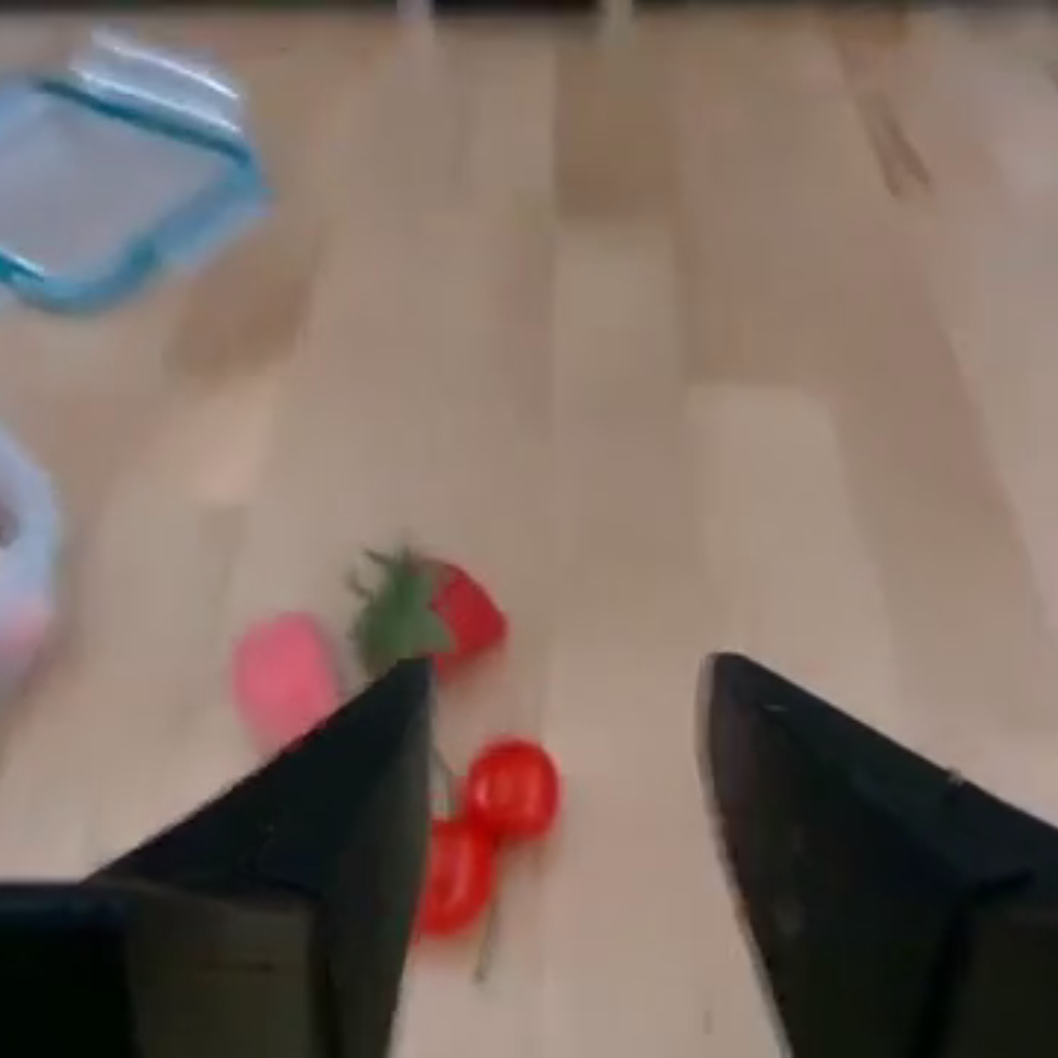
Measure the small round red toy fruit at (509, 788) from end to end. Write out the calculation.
True size ≈ 2.3 cm
Opposite edges: (509, 739), (509, 839)
Size in pixels = 839 - 739 = 100 px
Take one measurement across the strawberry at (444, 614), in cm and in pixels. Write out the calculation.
True size ≈ 3.8 cm
Opposite edges: (360, 611), (504, 617)
Size in pixels = sqrt((504 - 360)^2 + (617 - 611)^2) = 144 px
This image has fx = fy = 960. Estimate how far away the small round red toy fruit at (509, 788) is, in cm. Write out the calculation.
Depth = focal length * true size / size in pixels = 960 * 2.3 / 100 = 22.1 cm
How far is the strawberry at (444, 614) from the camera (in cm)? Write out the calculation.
Depth = focal length * true size / size in pixels = 960 * 3.8 / 144 = 25.3 cm
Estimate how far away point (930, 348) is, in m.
0.336
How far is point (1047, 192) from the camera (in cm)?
39.5
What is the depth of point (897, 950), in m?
0.063
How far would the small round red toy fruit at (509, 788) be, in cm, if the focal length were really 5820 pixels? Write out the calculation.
Depth = focal length * true size / size in pixels = 5820 * 2.3 / 100 = 133.9 cm
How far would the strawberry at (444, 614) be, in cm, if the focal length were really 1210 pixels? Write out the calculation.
Depth = focal length * true size / size in pixels = 1210 * 3.8 / 144 = 31.9 cm
